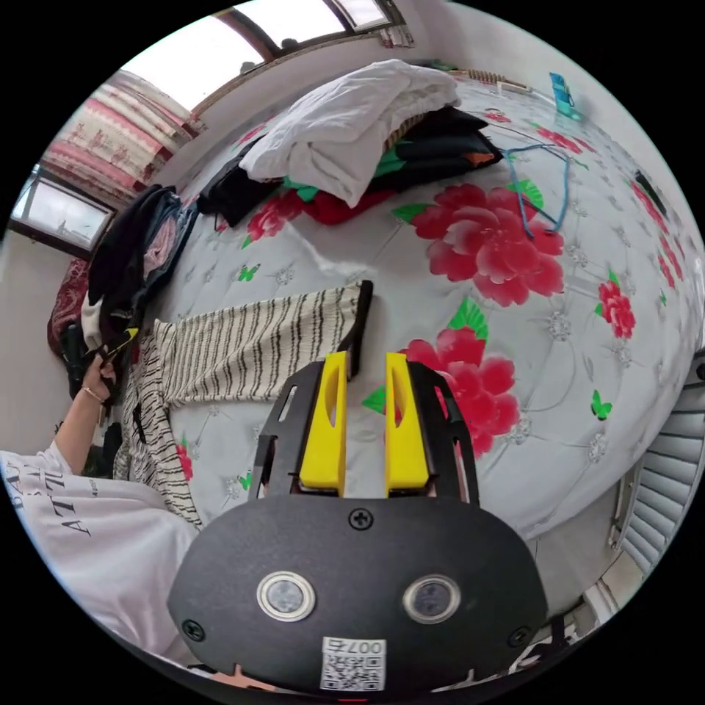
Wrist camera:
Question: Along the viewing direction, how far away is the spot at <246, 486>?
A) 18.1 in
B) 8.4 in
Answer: B)

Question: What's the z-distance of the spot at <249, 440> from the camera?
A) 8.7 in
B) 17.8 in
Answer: A)

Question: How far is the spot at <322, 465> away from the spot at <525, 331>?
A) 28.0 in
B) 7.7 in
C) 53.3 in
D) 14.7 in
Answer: B)

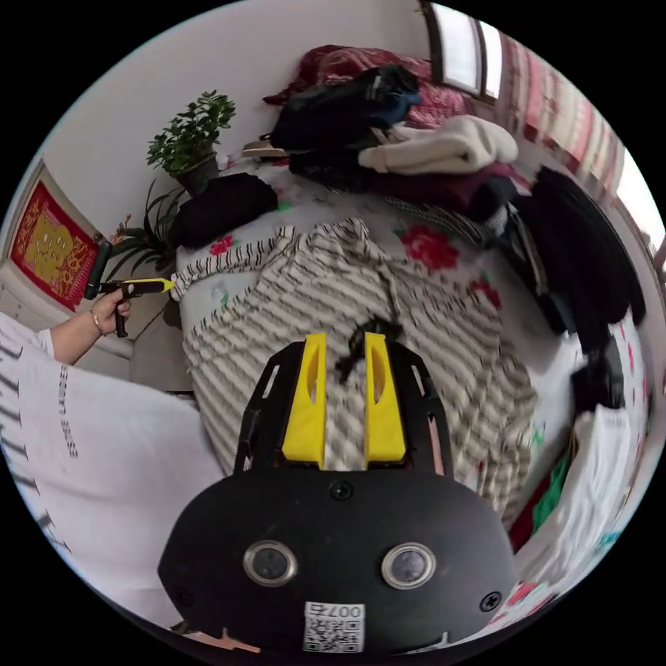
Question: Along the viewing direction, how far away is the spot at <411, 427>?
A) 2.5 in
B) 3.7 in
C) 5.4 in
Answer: A)

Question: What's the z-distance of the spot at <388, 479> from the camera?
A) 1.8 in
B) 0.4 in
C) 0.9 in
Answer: A)

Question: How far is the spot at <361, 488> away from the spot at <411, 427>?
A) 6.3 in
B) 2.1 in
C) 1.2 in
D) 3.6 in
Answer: C)

